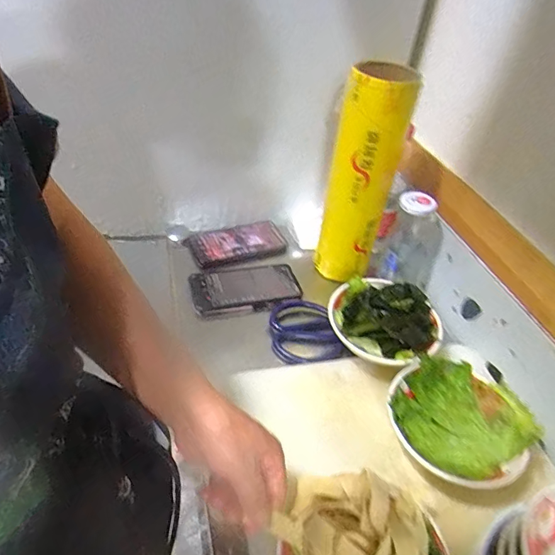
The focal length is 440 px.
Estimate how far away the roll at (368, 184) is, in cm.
63.3
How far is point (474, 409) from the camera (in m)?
0.462
